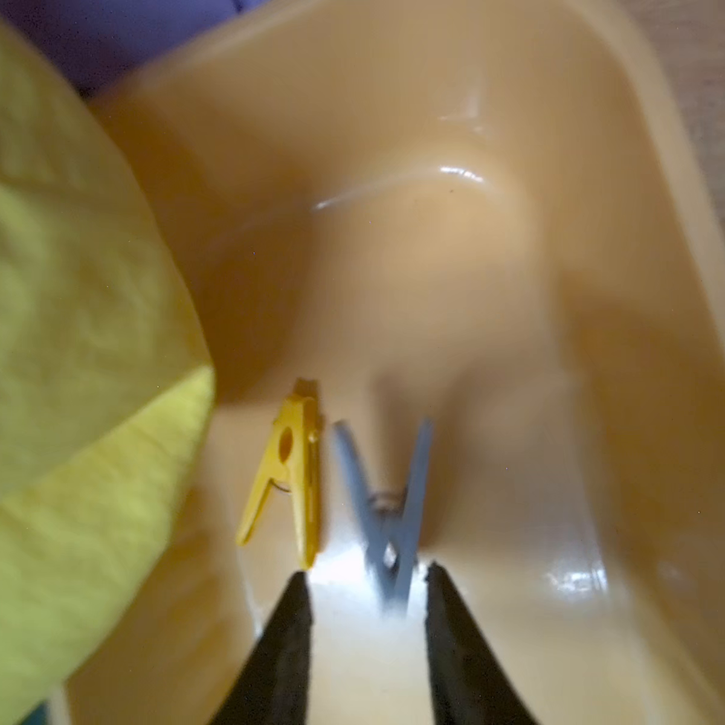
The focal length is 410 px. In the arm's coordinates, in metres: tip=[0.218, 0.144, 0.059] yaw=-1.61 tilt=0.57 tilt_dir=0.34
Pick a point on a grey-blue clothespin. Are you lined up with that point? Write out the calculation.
Grey-blue clothespin: pixel (391, 502)
Going straight down, the gripper lands at: (385, 536)
Gap right in the image ≈ 0.001 m
Gap up in the image ≈ 0.007 m
Image right, in the arm's axes = (cos(yaw), sin(yaw)) = (cos(-1.61), sin(-1.61)) = (-0.039, -0.999)
Image up, in the arm's axes = (-sin(yaw), cos(yaw)) = (0.999, -0.039)
Move = gap right × image right + gap up × image up = 0.001 × (-0.039, -0.999) + 0.007 × (0.999, -0.039) = (0.007, -0.001) m
New position = tip + move = (0.218, 0.144) + (0.007, -0.001) = (0.225, 0.143) m
Distance to move = √(0.007² + (-0.001)²) = 0.007 m
Lined up (within 0.02 m)? 0.007 < 0.02, so yes
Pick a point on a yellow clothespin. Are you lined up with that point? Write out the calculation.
Yellow clothespin: pixel (289, 478)
Going straight down, the gripper lands at: (385, 536)
Gap right in the image ≈ -0.033 m
Gap up in the image ≈ 0.015 m
Image right, in the arm's axes = (cos(yaw), sin(yaw)) = (cos(-1.61), sin(-1.61)) = (-0.039, -0.999)
Image up, in the arm's axes = (-sin(yaw), cos(yaw)) = (0.999, -0.039)
Move = gap right × image right + gap up × image up = -0.033 × (-0.039, -0.999) + 0.015 × (0.999, -0.039) = (0.016, 0.032) m
New position = tip + move = (0.218, 0.144) + (0.016, 0.032) = (0.234, 0.176) m
Distance to move = √(0.016² + 0.032²) = 0.036 m
Lined up (within 0.02 m)? 0.036 ≥ 0.02, so no
